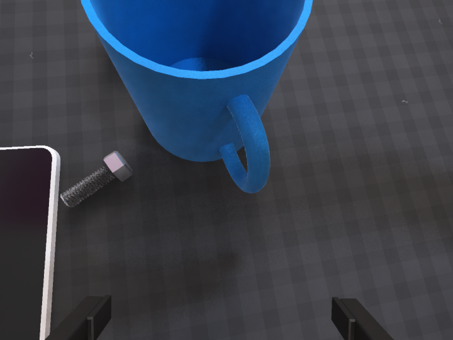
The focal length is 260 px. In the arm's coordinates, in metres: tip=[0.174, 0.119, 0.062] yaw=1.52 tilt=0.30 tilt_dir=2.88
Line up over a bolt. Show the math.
Bolt: pixel (98, 179)
Where the gripper would land: (214, 274)
Gap right in the image ~ -0.079 m
Gap up in the image ~ 0.061 m
Image right, in the arm's axes = (cos(yaw), sin(yaw)) = (cos(1.52), sin(1.52)) = (0.051, 0.999)
Image up, in the arm's axes = (-sin(yaw), cos(yaw)) = (-0.999, 0.051)
Move = gap right * image right + gap up * image up = -0.079 * (0.051, 0.999) + 0.061 * (-0.999, 0.051) = (-0.065, -0.076) m
New position = tip + move = (0.174, 0.119) + (-0.065, -0.076) = (0.109, 0.043) m
Distance to move = sqrt((-0.065)**2 + (-0.076)**2) = 0.100 m
Lined up already (within 0.02 m)? 0.100 >= 0.02, so no
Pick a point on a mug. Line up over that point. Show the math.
Mug: pixel (203, 96)
Where the gripper would land: (214, 274)
Gap right in the image ~ -0.010 m
Gap up in the image ~ 0.079 m
Image right, in the arm's axes = (cos(yaw), sin(yaw)) = (cos(1.52), sin(1.52)) = (0.051, 0.999)
Image up, in the arm's axes = (-sin(yaw), cos(yaw)) = (-0.999, 0.051)
Move = gap right * image right + gap up * image up = -0.010 * (0.051, 0.999) + 0.079 * (-0.999, 0.051) = (-0.079, -0.006) m
New position = tip + move = (0.174, 0.119) + (-0.079, -0.006) = (0.095, 0.113) m
Distance to move = sqrt((-0.079)**2 + (-0.006)**2) = 0.079 m
Lined up already (within 0.02 m)? 0.079 >= 0.02, so no
